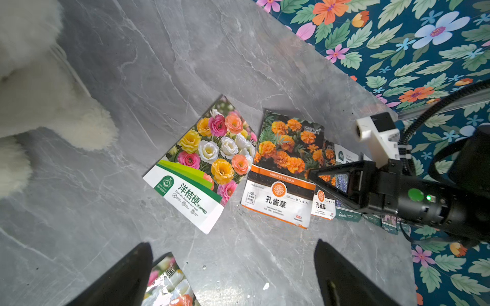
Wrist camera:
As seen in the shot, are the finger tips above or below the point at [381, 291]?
In the shot, the finger tips are above the point at [381, 291].

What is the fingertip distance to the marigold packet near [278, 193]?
Looks like 231 millimetres.

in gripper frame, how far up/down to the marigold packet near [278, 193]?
Shift 115 millimetres down.

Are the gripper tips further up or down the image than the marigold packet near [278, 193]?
In the image, the gripper tips appear further down.

